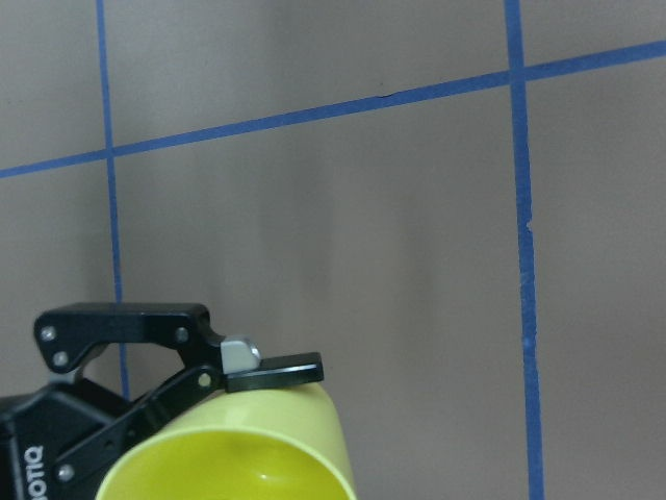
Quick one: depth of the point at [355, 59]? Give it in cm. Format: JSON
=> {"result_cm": 37.7}
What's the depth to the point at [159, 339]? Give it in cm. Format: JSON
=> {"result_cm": 20.0}
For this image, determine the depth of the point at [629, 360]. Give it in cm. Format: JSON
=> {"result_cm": 30.8}
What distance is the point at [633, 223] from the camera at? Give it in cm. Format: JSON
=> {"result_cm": 30.4}
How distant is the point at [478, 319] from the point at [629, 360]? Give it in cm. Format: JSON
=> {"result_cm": 9.6}
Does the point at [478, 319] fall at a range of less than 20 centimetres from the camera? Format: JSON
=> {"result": false}
